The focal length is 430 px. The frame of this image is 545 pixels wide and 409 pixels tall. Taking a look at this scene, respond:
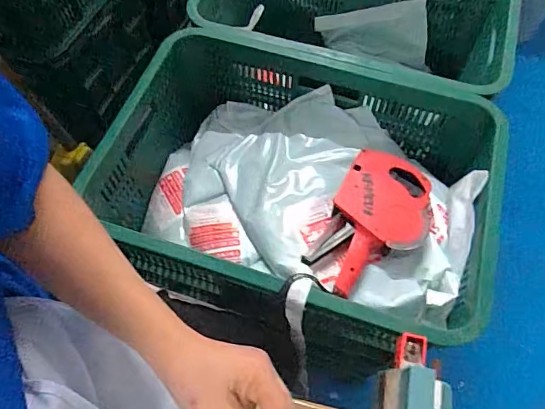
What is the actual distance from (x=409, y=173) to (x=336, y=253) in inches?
6.36

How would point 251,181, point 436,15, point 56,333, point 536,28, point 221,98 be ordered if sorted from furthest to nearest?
point 536,28
point 436,15
point 221,98
point 251,181
point 56,333

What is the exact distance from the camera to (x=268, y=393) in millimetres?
326

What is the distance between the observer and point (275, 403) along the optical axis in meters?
0.325

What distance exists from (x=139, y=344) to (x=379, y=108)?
521 millimetres

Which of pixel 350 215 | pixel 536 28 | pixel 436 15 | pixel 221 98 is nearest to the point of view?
pixel 350 215

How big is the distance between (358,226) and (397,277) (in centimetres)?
8.9

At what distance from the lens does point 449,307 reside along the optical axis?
54.0cm

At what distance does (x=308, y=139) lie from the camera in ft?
2.324

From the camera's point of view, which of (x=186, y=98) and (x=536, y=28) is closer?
(x=186, y=98)

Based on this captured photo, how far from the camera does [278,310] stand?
589 mm

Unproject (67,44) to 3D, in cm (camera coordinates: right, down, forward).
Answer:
(-40.1, -31.3, 85.3)

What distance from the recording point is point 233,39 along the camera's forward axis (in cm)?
66.8

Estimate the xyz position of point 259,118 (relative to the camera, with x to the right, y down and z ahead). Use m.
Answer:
(-0.022, -0.152, 0.760)

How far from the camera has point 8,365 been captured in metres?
0.337

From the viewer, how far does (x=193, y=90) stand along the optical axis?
754 millimetres

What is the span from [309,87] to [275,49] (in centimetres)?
8.3

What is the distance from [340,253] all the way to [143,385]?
0.300 m

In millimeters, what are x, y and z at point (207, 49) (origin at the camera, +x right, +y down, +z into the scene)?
(-103, -247, 691)

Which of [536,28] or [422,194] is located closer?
[422,194]

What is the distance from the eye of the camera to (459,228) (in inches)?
23.49

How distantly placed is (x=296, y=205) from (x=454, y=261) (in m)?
0.232

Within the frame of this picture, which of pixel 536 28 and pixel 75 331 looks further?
pixel 536 28
